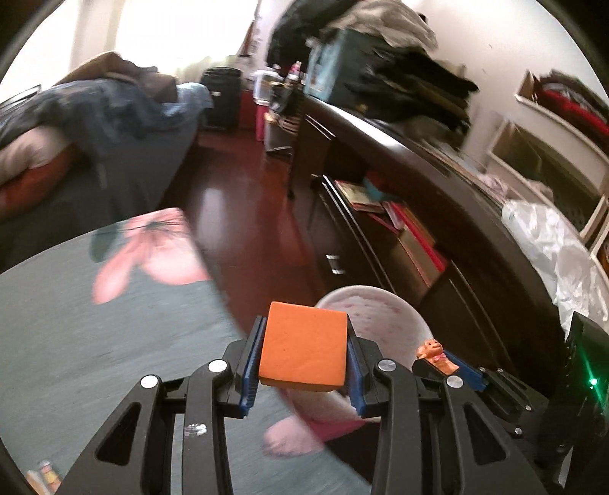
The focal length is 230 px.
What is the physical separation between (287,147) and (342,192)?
1270 millimetres

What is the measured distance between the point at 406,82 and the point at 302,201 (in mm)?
766

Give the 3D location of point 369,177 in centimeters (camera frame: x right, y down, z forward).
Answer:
(25.9, -31.7, 81.2)

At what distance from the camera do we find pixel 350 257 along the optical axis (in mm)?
671

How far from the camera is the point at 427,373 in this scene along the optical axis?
0.14 meters

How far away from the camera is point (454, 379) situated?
6.4 cm

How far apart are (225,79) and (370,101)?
7.154ft

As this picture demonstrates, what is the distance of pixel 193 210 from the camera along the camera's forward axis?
3.848ft

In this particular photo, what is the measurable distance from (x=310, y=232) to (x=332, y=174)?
0.930 ft

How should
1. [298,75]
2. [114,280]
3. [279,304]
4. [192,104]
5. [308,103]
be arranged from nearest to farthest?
[279,304] → [114,280] → [308,103] → [192,104] → [298,75]

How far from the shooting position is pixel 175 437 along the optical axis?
118mm

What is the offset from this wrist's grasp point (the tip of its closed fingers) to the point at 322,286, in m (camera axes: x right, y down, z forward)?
(0.093, 0.073, 0.858)

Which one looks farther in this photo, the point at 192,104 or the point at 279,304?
the point at 192,104

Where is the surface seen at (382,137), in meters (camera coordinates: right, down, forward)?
(0.192, -0.292, 0.470)

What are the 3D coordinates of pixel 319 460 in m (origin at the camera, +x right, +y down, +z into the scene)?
(0.015, 0.152, 0.129)

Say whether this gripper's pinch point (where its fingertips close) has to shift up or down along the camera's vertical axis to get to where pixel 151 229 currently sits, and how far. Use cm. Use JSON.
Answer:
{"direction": "up", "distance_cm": 7.9}

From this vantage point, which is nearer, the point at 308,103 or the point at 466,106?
the point at 466,106

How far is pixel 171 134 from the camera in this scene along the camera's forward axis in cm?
86.5

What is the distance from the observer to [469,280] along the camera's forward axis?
0.29 m

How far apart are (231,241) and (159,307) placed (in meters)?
0.91

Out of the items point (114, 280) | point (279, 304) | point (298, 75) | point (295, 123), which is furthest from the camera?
point (295, 123)

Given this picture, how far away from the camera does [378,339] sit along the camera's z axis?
0.44 metres

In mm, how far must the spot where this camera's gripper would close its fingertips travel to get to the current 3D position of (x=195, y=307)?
126

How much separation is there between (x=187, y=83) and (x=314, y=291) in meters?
1.55

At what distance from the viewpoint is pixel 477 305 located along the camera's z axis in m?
0.27

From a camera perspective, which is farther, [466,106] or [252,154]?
[252,154]

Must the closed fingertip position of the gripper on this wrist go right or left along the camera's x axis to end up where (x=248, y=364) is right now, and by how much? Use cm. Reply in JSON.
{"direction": "left", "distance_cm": 1.9}
